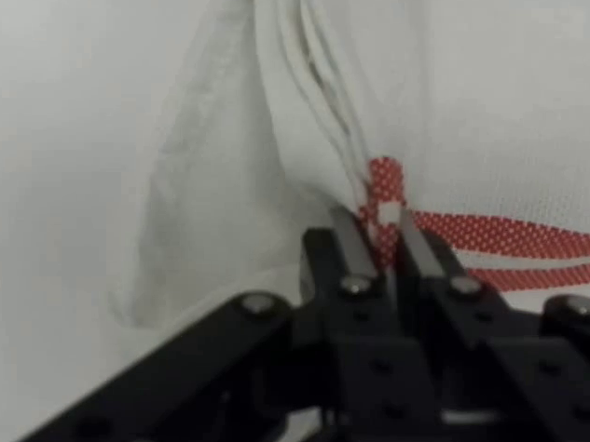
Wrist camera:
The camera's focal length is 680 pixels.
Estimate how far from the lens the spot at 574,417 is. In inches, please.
3.7 inches
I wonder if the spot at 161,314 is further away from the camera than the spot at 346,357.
yes
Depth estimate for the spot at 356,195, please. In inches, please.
6.7 inches
